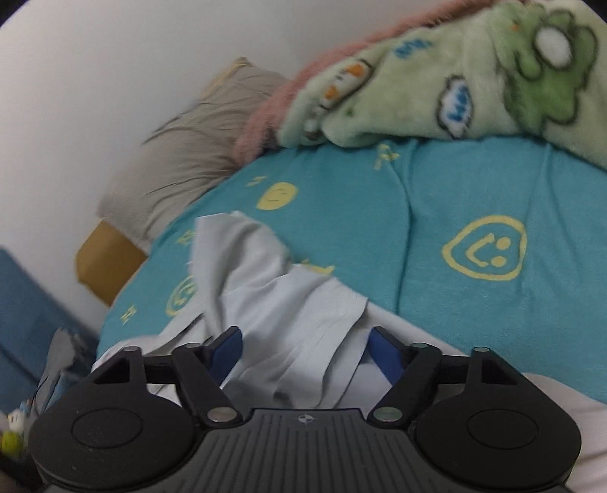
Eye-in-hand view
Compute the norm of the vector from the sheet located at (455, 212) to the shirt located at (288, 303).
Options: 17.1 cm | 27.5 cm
17.1 cm
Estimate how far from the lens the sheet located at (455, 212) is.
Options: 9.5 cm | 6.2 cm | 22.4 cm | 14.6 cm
22.4 cm
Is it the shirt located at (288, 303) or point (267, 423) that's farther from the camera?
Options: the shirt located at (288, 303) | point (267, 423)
the shirt located at (288, 303)
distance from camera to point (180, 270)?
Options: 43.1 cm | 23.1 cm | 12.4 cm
43.1 cm
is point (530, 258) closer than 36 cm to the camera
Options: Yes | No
Yes
